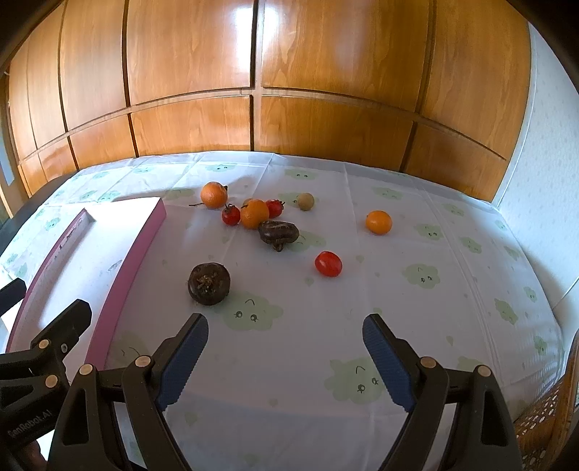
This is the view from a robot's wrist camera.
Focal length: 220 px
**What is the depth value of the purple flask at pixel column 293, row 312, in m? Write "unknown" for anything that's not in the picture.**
unknown

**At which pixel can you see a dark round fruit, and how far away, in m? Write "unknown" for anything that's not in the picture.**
column 210, row 283, 0.200m

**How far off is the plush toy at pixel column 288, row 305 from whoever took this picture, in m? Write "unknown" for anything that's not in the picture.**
unknown

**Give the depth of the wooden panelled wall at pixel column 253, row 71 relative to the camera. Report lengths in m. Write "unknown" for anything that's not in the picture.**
approximately 0.371m

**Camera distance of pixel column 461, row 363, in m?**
approximately 0.165m

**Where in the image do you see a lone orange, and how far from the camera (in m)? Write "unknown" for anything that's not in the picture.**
column 378, row 222, 0.299m

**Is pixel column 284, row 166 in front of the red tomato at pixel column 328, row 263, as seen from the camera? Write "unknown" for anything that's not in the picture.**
no

